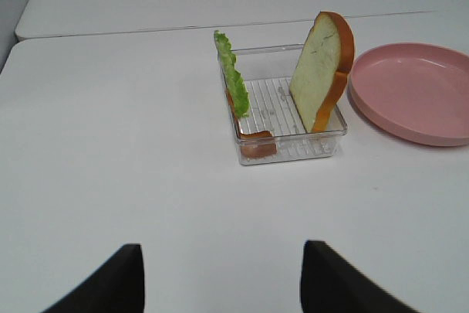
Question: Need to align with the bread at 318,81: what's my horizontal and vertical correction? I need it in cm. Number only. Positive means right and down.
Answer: +12.7, -0.5

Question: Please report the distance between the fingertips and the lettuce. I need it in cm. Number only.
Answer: 39.0

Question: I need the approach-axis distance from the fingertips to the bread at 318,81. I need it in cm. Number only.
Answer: 37.5

